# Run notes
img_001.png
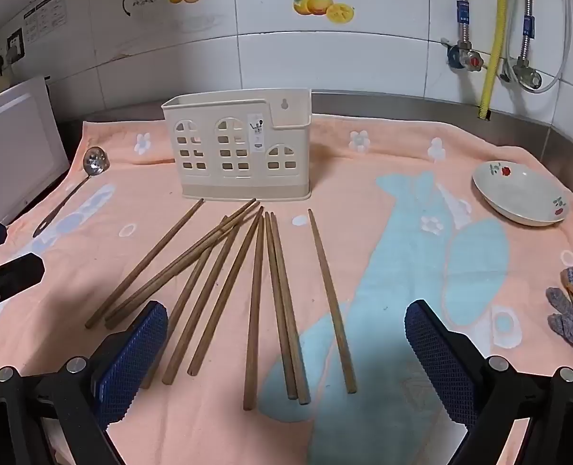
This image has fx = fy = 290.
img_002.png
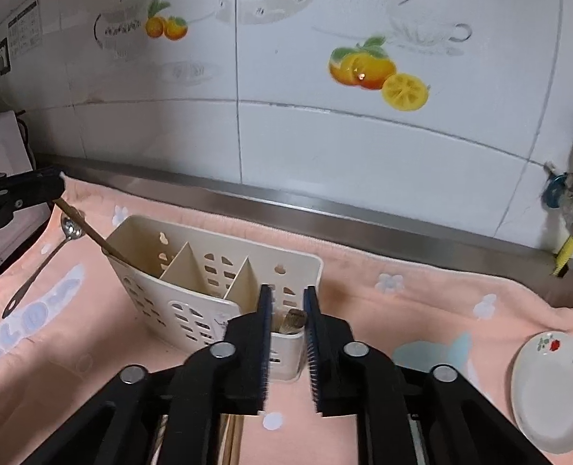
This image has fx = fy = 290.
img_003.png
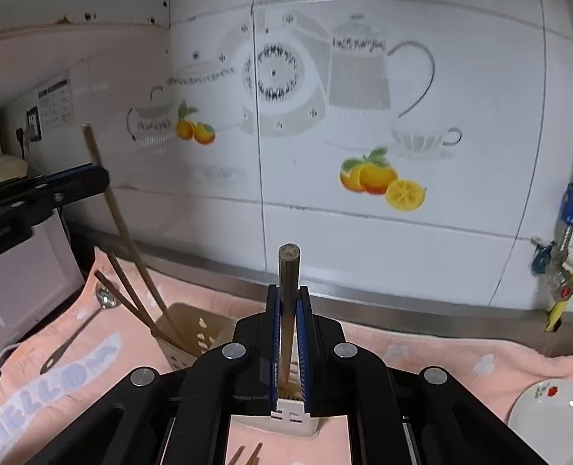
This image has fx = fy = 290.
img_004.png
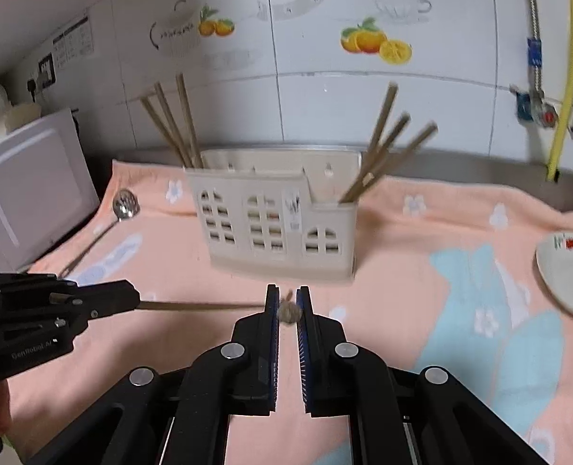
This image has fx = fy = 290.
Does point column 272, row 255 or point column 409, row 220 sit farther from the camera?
point column 409, row 220

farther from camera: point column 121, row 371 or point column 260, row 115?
point column 260, row 115

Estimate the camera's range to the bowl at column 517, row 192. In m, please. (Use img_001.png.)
0.375

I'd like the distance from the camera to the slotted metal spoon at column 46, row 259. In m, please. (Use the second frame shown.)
0.390

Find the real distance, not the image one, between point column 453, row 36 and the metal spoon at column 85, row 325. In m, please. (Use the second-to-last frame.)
0.712

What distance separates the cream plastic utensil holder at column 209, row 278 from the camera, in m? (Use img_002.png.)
0.293

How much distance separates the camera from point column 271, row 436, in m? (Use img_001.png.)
0.171

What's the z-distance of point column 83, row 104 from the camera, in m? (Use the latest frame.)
0.519

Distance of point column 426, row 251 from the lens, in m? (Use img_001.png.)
0.310

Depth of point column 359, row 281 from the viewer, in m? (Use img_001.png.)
0.283

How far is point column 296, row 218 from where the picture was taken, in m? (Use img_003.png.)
0.369

